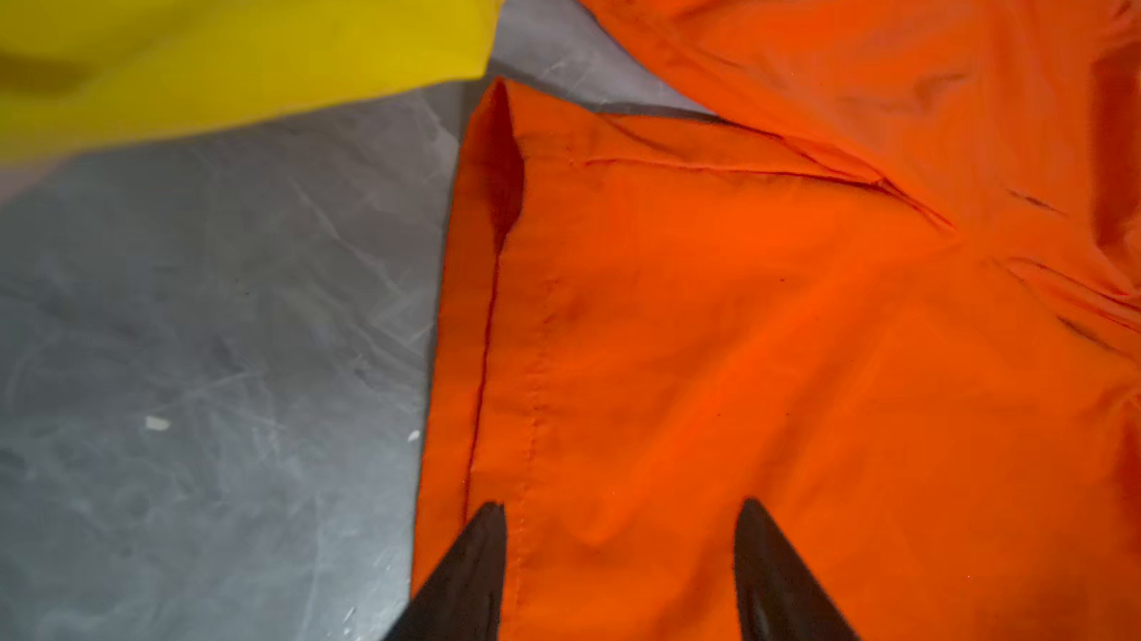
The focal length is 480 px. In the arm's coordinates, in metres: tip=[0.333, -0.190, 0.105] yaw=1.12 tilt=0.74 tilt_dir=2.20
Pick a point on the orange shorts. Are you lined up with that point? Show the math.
Orange shorts: pixel (853, 308)
Spot straight below the gripper: (523, 446)
Offset right in the picture ≈ 0.159 m
Offset up in the picture ≈ 0.049 m
Picture right, in the arm's axes = (cos(yaw), sin(yaw)) = (cos(1.12), sin(1.12)) = (0.436, 0.900)
Picture up, in the arm's axes = (-sin(yaw), cos(yaw)) = (-0.900, 0.436)
Move = offset right × picture right + offset up × picture up = 0.159 × (0.436, 0.900) + 0.049 × (-0.900, 0.436) = (0.025, 0.164) m
Target = tip + move = (0.333, -0.190) + (0.025, 0.164) = (0.358, -0.026) m
Length of the move = √(0.025² + 0.164²) = 0.166 m
Lined up (within 0.02 m)? 0.166 ≥ 0.02, so no
